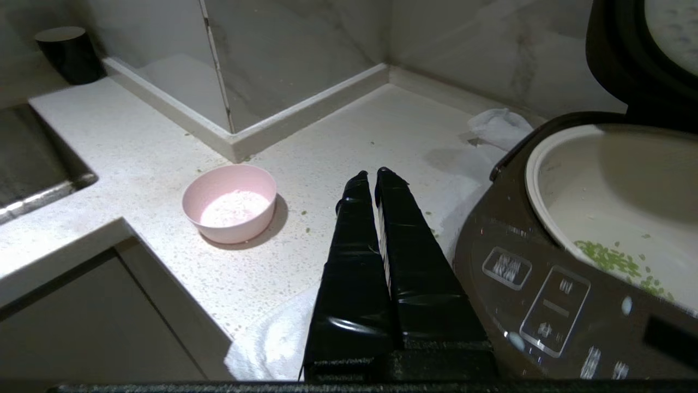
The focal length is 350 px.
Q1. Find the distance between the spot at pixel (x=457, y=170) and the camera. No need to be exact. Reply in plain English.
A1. From where the picture was taken, the spot at pixel (x=457, y=170) is about 0.56 m away.

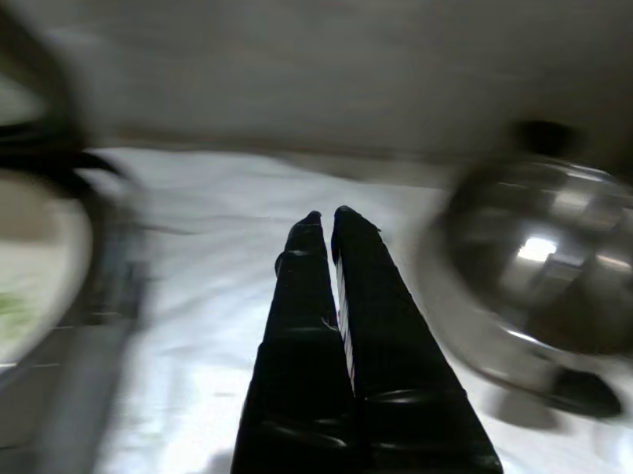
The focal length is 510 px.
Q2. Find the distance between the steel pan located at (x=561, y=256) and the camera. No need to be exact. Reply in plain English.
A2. From where the picture was taken, the steel pan located at (x=561, y=256) is about 0.58 m away.

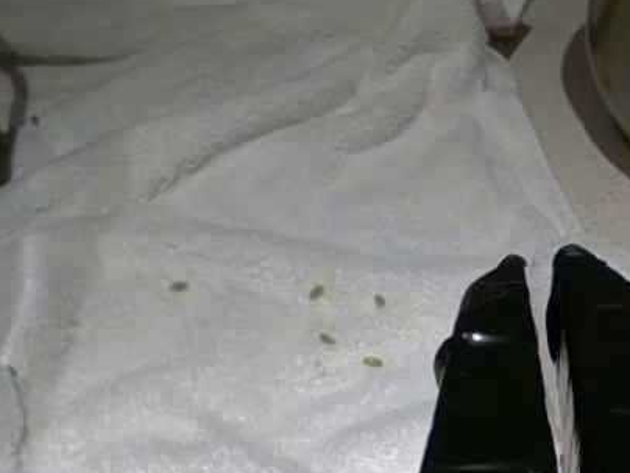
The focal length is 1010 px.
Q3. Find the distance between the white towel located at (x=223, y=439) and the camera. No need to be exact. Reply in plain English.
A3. From where the picture was taken, the white towel located at (x=223, y=439) is about 0.39 m away.

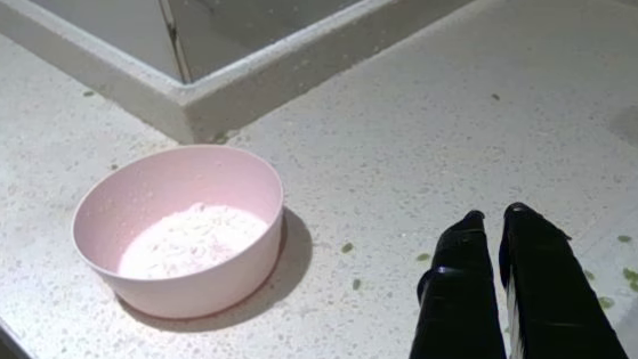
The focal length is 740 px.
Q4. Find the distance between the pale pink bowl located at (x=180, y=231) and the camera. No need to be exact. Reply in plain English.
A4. From where the picture was taken, the pale pink bowl located at (x=180, y=231) is about 0.49 m away.

